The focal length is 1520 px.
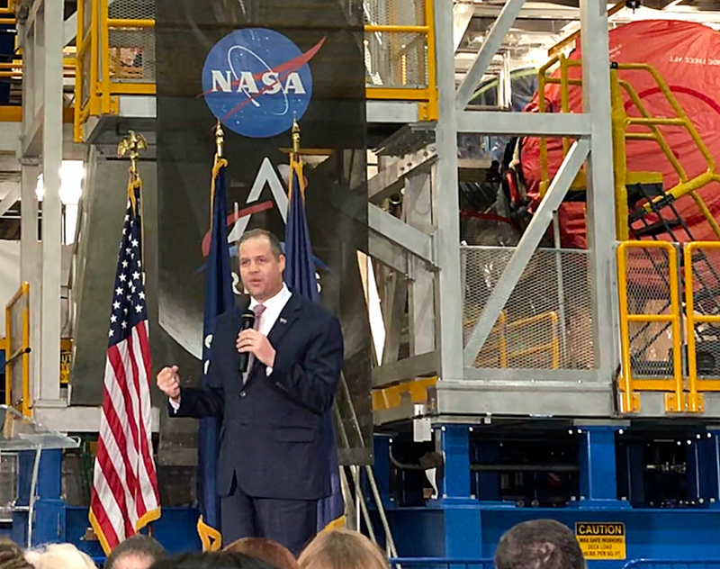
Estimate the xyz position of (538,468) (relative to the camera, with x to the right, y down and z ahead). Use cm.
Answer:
(164, 169, 1391)

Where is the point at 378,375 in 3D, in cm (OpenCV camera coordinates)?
(18, 91, 1508)

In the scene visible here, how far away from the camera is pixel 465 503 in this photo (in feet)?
42.4

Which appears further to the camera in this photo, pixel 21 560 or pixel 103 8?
pixel 103 8

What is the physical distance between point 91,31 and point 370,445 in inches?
171

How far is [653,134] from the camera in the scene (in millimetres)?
14203

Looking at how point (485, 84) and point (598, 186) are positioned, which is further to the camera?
point (485, 84)

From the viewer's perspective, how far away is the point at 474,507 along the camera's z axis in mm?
12859

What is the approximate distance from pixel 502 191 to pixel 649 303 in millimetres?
2429

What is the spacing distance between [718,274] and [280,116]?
428 cm

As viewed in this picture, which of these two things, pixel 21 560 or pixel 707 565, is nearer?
pixel 21 560

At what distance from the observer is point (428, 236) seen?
1348 centimetres

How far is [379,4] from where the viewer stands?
14.2 m

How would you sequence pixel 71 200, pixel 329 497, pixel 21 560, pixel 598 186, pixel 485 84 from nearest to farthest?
pixel 21 560
pixel 329 497
pixel 598 186
pixel 485 84
pixel 71 200

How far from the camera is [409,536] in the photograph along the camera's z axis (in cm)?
1453

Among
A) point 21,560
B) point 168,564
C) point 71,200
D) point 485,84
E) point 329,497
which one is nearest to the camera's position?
point 168,564

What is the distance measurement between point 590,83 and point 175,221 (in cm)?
401

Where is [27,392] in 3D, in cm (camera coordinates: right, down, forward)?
(-326, 105, 1489)

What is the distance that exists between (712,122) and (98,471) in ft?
23.4

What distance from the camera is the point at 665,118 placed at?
14914mm

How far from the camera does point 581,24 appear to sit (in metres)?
14.1

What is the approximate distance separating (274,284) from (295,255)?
161cm

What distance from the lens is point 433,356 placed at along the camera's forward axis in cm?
1348
